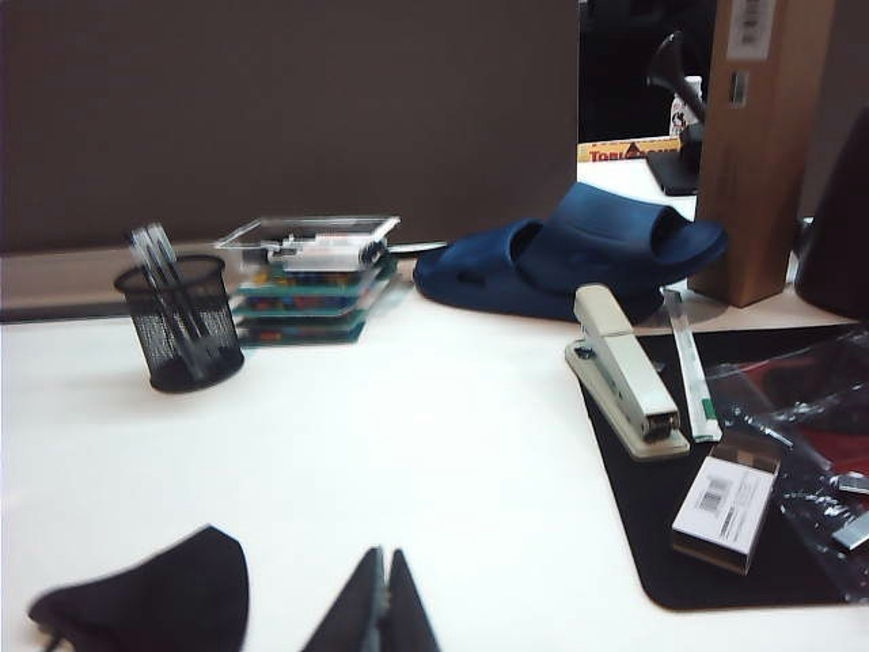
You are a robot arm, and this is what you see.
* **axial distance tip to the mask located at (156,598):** 14 cm
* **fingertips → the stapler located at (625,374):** 35 cm
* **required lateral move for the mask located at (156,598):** Left
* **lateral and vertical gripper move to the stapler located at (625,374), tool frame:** 13 cm to the right, then 17 cm down
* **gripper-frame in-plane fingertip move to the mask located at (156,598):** 15 cm to the left, then 22 cm down
